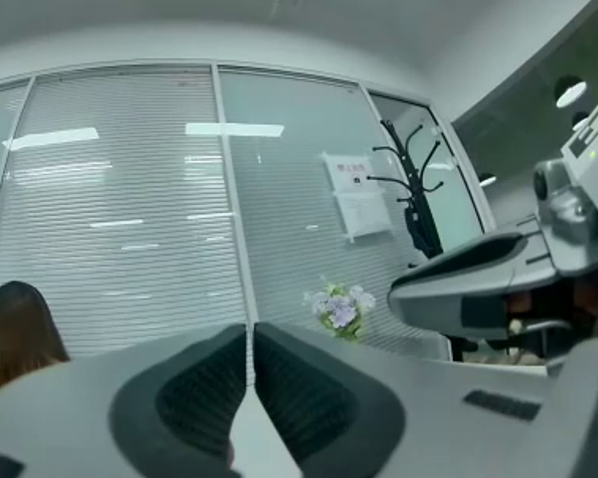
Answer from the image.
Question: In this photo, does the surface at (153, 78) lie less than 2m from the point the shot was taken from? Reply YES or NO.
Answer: YES

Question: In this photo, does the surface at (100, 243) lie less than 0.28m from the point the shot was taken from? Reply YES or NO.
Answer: NO

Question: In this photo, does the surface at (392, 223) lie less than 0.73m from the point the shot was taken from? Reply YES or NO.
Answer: NO

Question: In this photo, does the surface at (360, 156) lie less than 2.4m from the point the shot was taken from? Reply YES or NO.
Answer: YES

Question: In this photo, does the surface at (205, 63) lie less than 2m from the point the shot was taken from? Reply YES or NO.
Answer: YES

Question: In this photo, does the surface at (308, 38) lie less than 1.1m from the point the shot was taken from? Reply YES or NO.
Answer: NO

